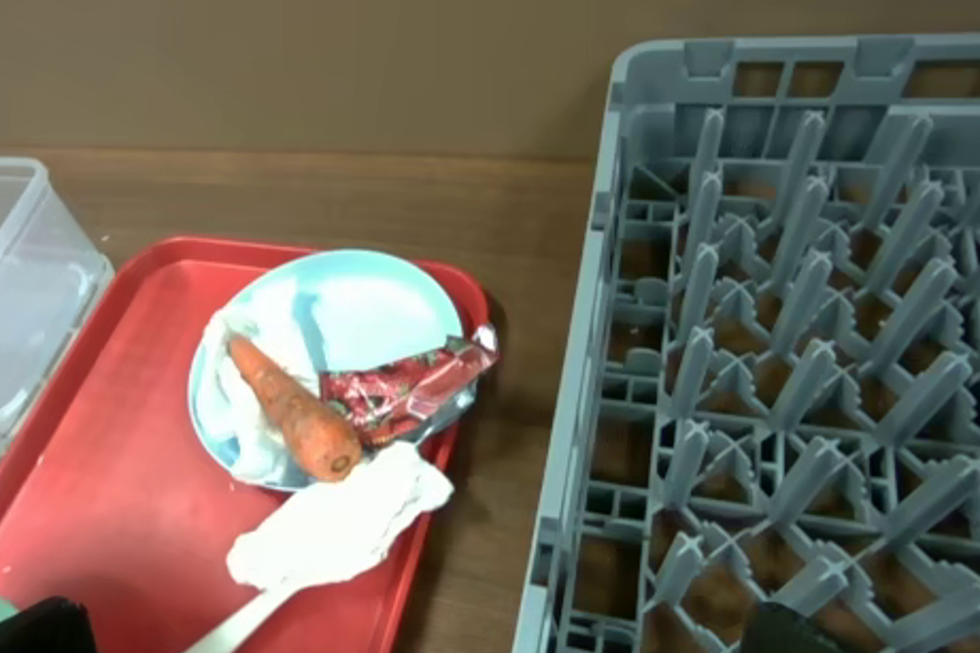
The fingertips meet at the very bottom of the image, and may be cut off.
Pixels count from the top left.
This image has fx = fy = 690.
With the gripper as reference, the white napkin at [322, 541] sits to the left.
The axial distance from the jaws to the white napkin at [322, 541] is nine inches.
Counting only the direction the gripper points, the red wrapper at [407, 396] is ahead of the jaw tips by eleven inches.
